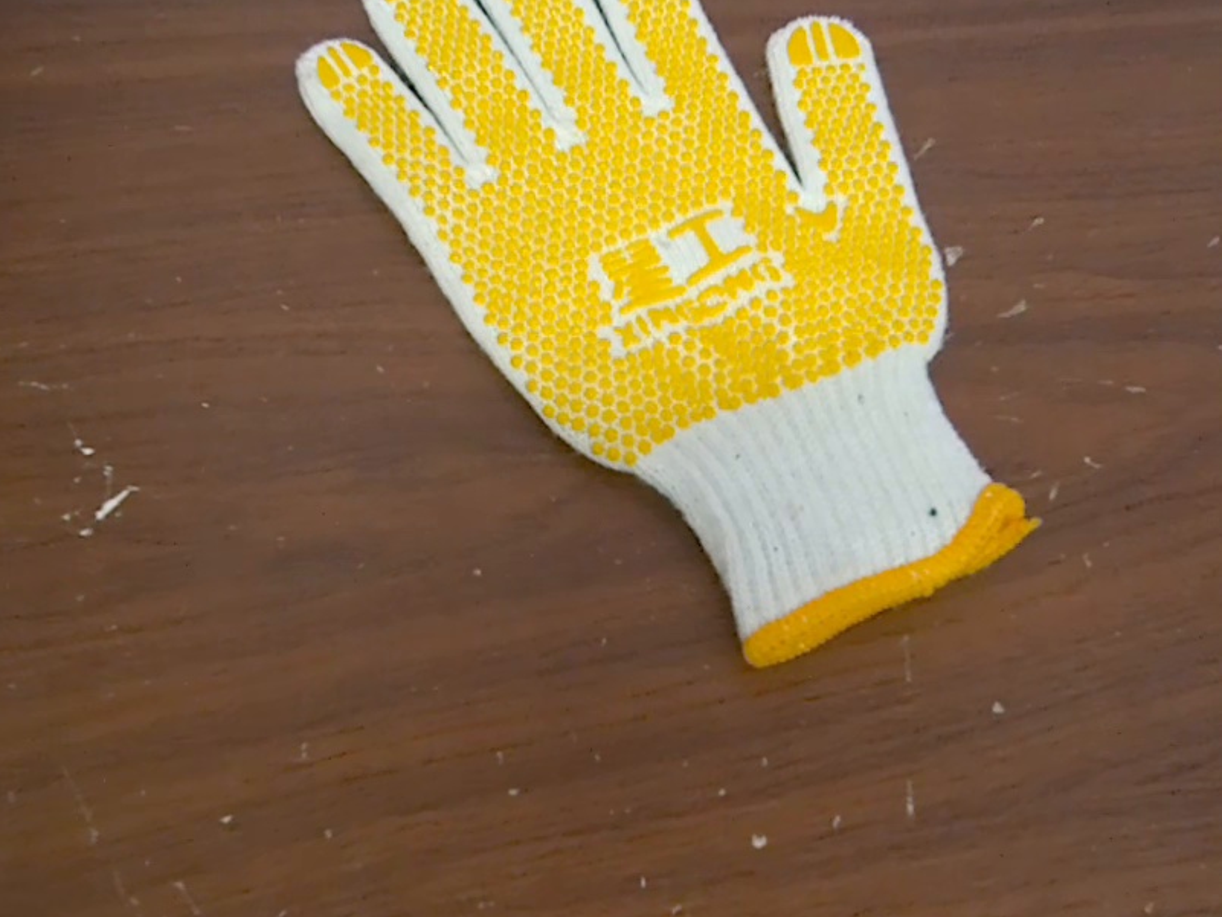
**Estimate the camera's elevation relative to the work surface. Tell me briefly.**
The camera is at 22.4 cm.

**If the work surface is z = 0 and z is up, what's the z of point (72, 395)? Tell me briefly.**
Its height is 0.0 cm.

